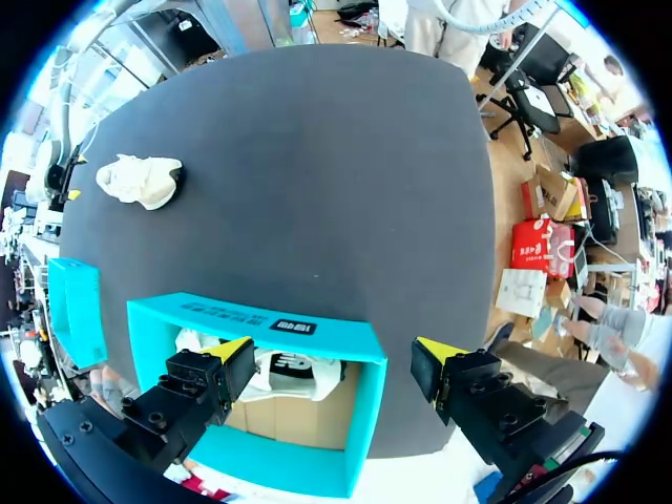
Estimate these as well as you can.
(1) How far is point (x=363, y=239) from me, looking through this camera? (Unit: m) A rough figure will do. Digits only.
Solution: 0.35
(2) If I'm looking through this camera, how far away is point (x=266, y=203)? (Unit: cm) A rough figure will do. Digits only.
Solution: 36
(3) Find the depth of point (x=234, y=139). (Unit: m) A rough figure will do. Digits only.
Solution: 0.37
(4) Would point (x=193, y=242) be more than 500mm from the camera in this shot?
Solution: No.
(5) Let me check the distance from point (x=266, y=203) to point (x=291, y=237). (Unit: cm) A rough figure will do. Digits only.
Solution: 8
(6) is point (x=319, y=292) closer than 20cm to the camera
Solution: No.
